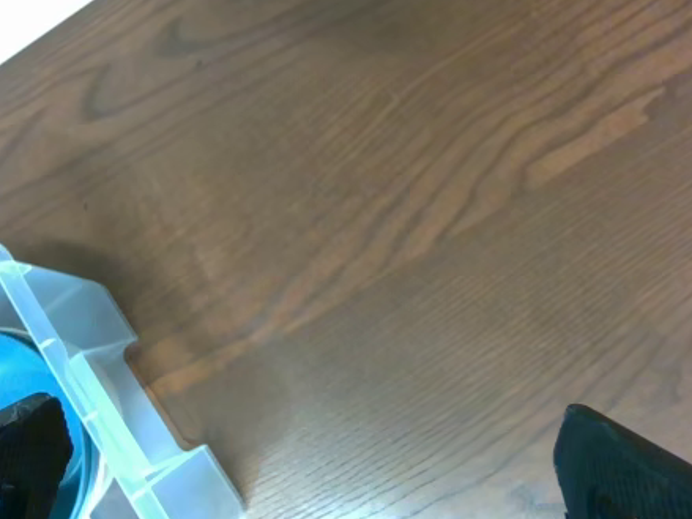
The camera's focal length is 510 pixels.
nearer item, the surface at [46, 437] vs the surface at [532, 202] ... surface at [46, 437]
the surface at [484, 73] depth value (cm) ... 40.7
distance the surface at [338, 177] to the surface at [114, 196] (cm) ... 19.8
